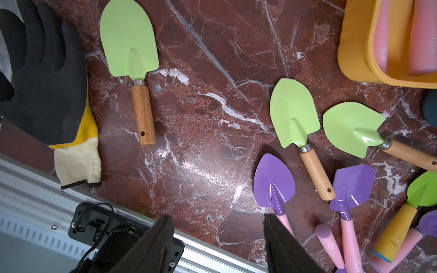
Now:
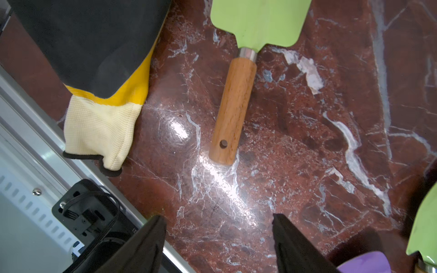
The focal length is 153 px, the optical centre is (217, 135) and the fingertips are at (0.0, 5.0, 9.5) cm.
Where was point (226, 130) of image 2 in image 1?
[141, 125]
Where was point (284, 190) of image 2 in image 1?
[203, 146]
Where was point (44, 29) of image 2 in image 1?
[25, 120]
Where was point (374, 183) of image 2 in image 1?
[247, 116]
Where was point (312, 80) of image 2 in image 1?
[181, 78]
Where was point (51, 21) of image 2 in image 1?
[27, 114]
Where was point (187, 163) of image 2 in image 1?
[140, 158]
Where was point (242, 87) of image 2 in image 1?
[139, 100]
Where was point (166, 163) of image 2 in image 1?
[128, 165]
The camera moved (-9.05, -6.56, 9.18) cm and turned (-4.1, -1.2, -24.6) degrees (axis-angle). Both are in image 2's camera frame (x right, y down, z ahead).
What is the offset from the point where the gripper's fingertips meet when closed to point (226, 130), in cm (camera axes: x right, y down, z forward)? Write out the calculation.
Match in image 1: (141, 125)
Lens distortion: small
Corrected for the turn = (141, 125) rotated by (4.1, 1.2, 24.6) degrees = (157, 84)
Parallax in x = 157 - 226 = -69 px
Pixels from centre = 157 - 217 = -60 px
Depth = (focal length * move right - pixels from centre * move ahead) / parallax = (153 * (-9.05) - (-60) * 9.18) / (-69) = (-1384.65 - (-550.8)) / (-69) = -833.85 / (-69) = 12.1 cm
Right of the camera = (x - centre x) * depth / focal length = (226 - 217) * 12.1 / 153 = 0.7 cm
Down from the camera = (y - centre y) * depth / focal length = (130 - 135) * 12.1 / 153 = -0.4 cm
From the fingertips = (right, down, depth) - fingertips = (0.7, -0.4, 12.1) - (0.0, 5.0, 9.5) = (0.7, -5.4, 2.6) cm
Would closing now pinch that exact spot? no
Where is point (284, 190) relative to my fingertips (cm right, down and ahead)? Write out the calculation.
Match in image 1: (203, 146)
Lens distortion: small
Corrected for the turn = (203, 146) rotated by (4.1, 1.2, 24.6) degrees = (205, 129)
Parallax in x = 205 - 284 = -79 px
Pixels from centre = 205 - 217 = -12 px
Depth = (focal length * move right - pixels from centre * move ahead) / parallax = (153 * (-9.05) - (-12) * 9.18) / (-79) = (-1384.65 - (-110.16)) / (-79) = -1274.49 / (-79) = 16.1 cm
Right of the camera: about 7.0 cm
Down from the camera: about 5.5 cm
From the fingertips = (right, down, depth) - fingertips = (7.0, 5.5, 16.1) - (0.0, 5.0, 9.5) = (7.0, 0.5, 6.6) cm
Would closing now pinch that exact spot? no
